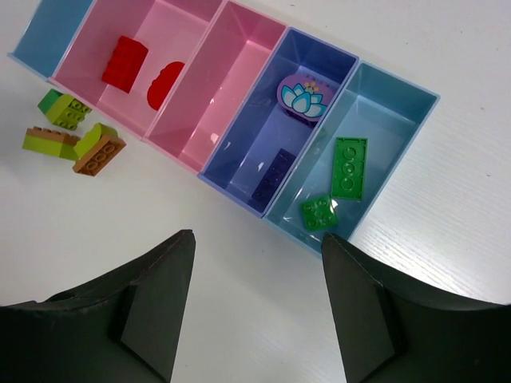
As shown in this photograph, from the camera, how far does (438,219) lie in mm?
310

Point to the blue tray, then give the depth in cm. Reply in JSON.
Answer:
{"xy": [387, 112], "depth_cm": 32.9}

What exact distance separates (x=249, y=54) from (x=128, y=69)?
15.7 centimetres

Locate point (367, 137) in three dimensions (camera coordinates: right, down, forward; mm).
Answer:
(112, -62, 331)

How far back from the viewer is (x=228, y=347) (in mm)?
350

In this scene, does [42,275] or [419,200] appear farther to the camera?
[42,275]

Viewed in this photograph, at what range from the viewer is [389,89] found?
0.954 ft

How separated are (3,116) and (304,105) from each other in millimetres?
455

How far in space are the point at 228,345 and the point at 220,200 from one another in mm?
165

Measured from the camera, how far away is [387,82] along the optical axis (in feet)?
0.92

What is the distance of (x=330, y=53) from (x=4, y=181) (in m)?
0.48

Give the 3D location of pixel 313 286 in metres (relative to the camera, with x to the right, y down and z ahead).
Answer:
(0.055, 0.097, 0.334)

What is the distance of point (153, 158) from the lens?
397mm

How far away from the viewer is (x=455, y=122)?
31.5cm

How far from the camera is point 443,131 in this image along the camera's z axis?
1.041 ft

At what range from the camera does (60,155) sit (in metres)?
0.40

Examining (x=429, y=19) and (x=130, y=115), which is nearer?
(x=429, y=19)
